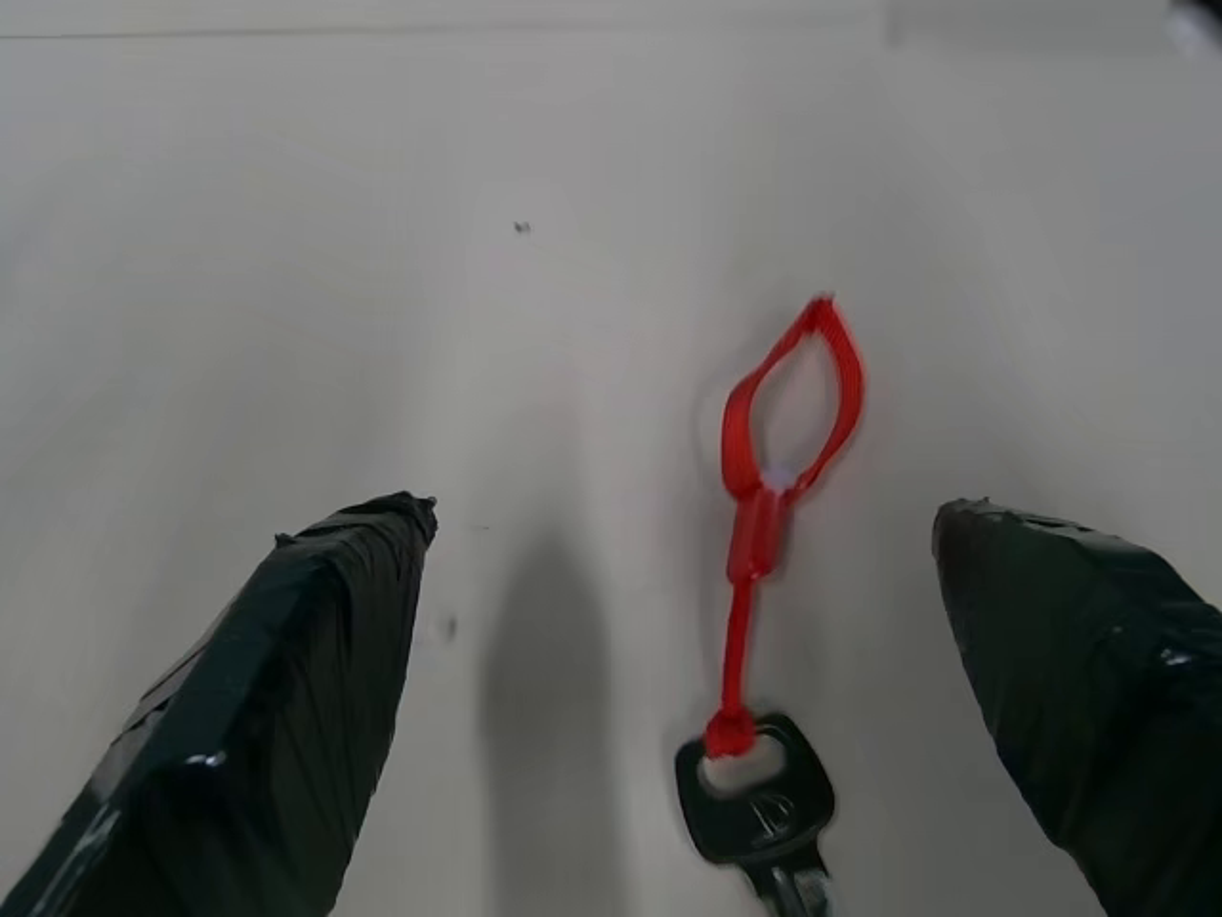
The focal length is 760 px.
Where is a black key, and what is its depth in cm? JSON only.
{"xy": [760, 830], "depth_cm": 11.0}
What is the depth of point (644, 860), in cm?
11.2
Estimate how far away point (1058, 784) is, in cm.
7.3
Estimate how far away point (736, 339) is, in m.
0.167
